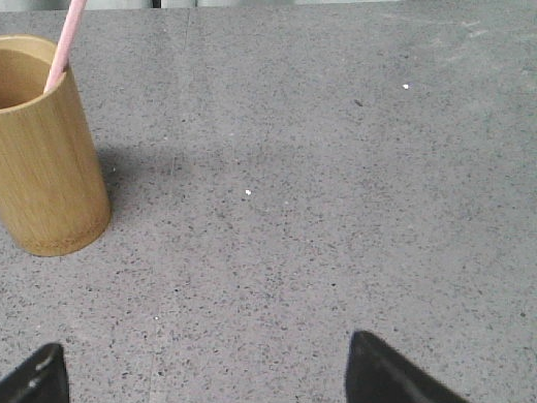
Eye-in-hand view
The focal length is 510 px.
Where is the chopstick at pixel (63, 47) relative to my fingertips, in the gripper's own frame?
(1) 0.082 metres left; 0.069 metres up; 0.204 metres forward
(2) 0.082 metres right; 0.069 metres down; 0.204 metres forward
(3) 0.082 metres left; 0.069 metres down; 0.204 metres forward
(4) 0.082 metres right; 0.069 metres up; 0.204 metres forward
1
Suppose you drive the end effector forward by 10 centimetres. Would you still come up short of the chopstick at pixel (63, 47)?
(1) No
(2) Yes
2
